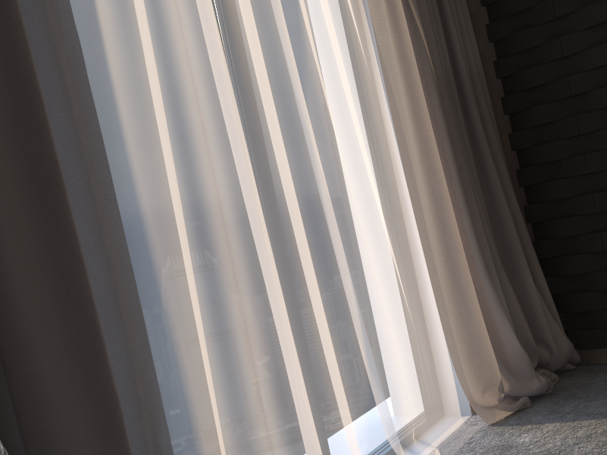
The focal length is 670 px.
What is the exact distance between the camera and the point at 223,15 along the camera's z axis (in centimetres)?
214

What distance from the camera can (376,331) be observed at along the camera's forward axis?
250 cm

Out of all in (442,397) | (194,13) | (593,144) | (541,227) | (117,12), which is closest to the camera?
(117,12)

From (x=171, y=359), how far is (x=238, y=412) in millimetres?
295

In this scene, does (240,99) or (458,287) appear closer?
(240,99)

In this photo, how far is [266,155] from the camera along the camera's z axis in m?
2.15

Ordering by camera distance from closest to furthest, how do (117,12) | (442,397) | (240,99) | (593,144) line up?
1. (117,12)
2. (240,99)
3. (442,397)
4. (593,144)

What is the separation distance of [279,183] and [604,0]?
1.94m

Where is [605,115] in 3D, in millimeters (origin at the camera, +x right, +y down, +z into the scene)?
(1466, -547, 3069)

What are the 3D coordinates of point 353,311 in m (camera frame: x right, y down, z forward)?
(0.17, 0.29, 2.33)

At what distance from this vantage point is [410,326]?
2665 mm

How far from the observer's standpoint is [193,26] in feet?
6.64

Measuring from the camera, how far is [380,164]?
8.94ft

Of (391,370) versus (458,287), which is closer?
(391,370)

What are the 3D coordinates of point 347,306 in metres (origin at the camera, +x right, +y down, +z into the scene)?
(0.15, 0.27, 2.33)

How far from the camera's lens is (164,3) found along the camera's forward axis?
6.36 ft

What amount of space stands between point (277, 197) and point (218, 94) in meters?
0.37

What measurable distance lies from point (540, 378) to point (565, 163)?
1091mm

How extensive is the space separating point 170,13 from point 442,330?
1.75 metres

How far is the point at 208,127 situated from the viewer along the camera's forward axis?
2.01 meters

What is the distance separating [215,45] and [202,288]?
2.35 ft

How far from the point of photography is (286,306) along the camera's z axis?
2.19 metres

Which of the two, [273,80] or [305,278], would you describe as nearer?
[305,278]
